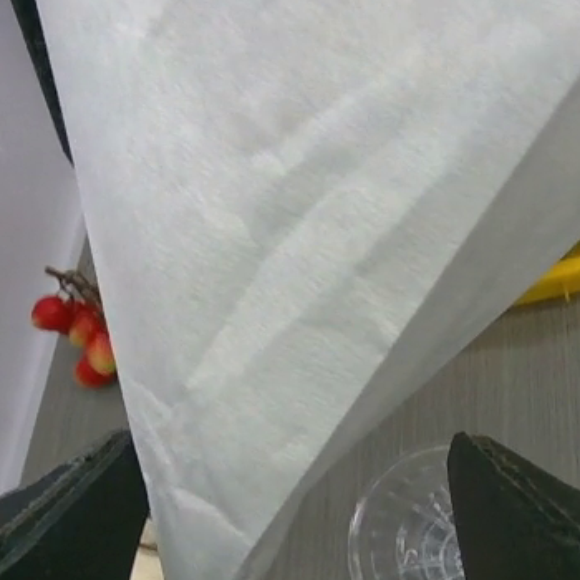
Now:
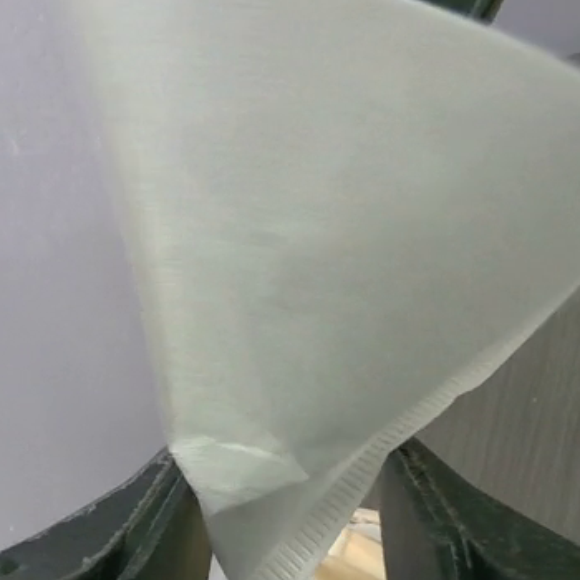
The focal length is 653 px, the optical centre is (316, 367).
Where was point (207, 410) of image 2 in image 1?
moved
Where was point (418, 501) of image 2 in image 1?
on the gripper
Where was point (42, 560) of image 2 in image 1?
on the gripper
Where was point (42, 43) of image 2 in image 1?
out of view
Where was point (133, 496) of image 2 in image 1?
on the gripper
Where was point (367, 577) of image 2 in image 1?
out of view
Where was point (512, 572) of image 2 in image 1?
on the gripper
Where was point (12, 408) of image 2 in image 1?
out of view
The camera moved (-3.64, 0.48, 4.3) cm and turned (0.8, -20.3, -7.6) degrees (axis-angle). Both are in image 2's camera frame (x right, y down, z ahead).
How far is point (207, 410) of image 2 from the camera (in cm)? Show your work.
In image 1: it moved, so can't triangulate
Depth by eye ≈ 10.7 cm
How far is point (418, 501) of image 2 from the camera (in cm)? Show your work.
In image 1: it moves with the camera, so can't triangulate
Depth by eye ≈ 10.3 cm
